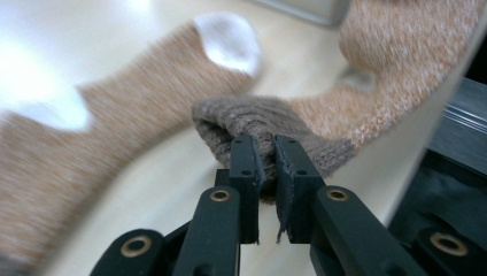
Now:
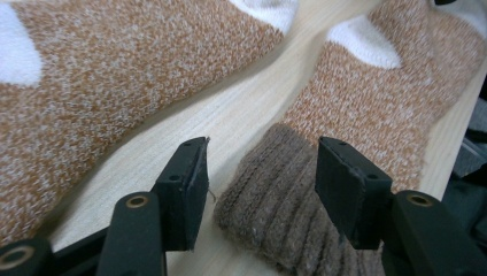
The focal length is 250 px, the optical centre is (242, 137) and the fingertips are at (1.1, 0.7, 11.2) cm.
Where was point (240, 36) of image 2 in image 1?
[215, 81]
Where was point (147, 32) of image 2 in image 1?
[151, 90]
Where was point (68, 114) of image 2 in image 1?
[102, 143]
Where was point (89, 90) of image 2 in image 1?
[114, 128]
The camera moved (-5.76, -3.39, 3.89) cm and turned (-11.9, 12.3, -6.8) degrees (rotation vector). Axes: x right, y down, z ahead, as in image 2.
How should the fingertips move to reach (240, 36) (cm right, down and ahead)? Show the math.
Same point in image 1: (215, 81)
Lens distortion: small
Without the rotation = (215, 81) rotated by (11.9, -12.3, 6.8) degrees = (165, 12)
Disparity in x = 165 - 240 = -75 px
Pixels from centre = 165 - 242 = -77 px
Depth = (focal length * move right - pixels from centre * move ahead) / disparity = (250 * (-5.76) - (-77) * 3.89) / (-75) = (-1440 - (-299.53)) / (-75) = -1140.47 / (-75) = 15.2 cm
Right of the camera = (x - centre x) * depth / focal length = (240 - 242) * 15.2 / 250 = -0.1 cm
Down from the camera = (y - centre y) * depth / focal length = (36 - 137) * 15.2 / 250 = -6.1 cm
From the fingertips = (right, down, depth) - fingertips = (-0.1, -6.1, 15.2) - (1.1, 0.7, 11.2) = (-1.2, -6.8, 4.0) cm
Between the fingers? no
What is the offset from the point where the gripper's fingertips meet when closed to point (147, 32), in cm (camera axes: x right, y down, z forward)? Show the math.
Same point in image 1: (151, 90)
Lens distortion: small
Without the rotation = (151, 90) rotated by (11.9, -12.3, 6.8) degrees = (85, 8)
Disparity in x = 85 - 147 = -62 px
Pixels from centre = 85 - 242 = -157 px
Depth = (focal length * move right - pixels from centre * move ahead) / disparity = (250 * (-5.76) - (-157) * 3.89) / (-62) = (-1440 - (-610.73)) / (-62) = -829.27 / (-62) = 13.4 cm
Right of the camera = (x - centre x) * depth / focal length = (147 - 242) * 13.4 / 250 = -5.1 cm
Down from the camera = (y - centre y) * depth / focal length = (32 - 137) * 13.4 / 250 = -5.6 cm
From the fingertips = (right, down, depth) - fingertips = (-5.1, -5.6, 13.4) - (1.1, 0.7, 11.2) = (-6.2, -6.3, 2.2) cm
Between the fingers? no
